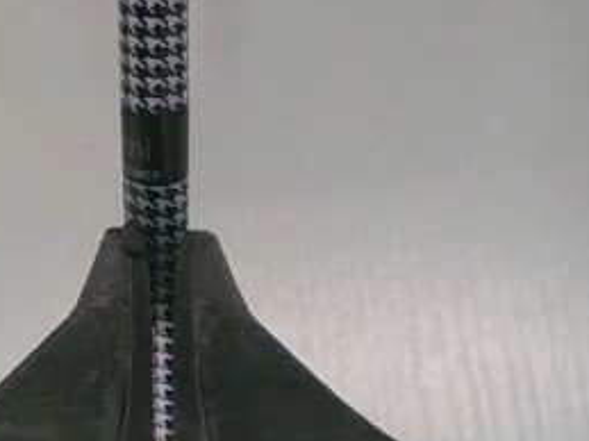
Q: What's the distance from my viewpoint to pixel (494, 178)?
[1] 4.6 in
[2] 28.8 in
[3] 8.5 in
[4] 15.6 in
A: [3]
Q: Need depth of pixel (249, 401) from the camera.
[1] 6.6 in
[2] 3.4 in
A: [2]
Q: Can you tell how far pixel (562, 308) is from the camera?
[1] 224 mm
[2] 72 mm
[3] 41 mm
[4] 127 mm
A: [1]
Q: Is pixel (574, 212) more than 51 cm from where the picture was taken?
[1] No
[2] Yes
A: [1]
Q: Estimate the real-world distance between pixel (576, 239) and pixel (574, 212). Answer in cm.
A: 0.6 cm
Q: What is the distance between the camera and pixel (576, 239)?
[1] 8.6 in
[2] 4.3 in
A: [1]
